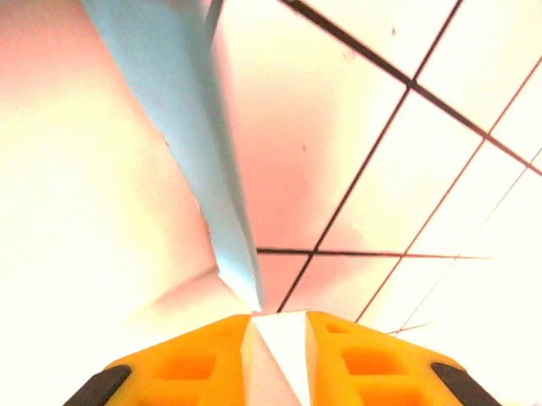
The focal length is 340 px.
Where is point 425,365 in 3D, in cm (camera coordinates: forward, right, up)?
(6.1, 2.8, -2.9)

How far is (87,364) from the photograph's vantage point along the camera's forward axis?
0.491ft

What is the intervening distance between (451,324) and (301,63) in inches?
15.87

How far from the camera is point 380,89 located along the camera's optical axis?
14.7cm

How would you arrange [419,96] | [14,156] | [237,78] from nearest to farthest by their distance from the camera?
[14,156], [237,78], [419,96]

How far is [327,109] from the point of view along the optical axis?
0.138 metres

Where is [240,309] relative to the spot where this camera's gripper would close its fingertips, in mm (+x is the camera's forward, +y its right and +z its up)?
(92, -19, -22)

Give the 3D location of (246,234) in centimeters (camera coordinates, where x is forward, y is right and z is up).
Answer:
(14.9, -1.1, -1.2)

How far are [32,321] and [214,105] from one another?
0.104 metres

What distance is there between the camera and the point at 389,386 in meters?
0.057

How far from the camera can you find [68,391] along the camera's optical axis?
0.501 feet

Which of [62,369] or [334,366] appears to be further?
[62,369]

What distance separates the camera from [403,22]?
13.3 cm

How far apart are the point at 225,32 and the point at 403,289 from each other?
0.264 metres

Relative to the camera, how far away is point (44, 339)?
0.428 feet

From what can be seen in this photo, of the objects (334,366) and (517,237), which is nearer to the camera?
(334,366)

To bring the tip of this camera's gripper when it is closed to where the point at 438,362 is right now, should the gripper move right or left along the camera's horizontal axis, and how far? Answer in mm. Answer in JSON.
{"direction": "right", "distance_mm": 29}

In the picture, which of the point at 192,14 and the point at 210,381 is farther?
the point at 192,14

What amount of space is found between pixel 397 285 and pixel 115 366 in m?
0.260

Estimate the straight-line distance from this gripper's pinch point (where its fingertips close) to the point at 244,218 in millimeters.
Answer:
62

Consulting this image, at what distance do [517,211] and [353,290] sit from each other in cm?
21.3

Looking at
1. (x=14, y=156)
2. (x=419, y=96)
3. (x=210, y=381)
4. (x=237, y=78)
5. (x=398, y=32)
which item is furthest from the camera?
(x=419, y=96)

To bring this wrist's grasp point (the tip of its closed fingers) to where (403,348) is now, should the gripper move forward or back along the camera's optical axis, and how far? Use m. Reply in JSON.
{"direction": "back", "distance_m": 0.025}

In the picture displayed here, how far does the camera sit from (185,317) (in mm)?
165

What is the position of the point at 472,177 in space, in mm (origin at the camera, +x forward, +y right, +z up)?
(241, 147, 21)

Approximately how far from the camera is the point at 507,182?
0.278m
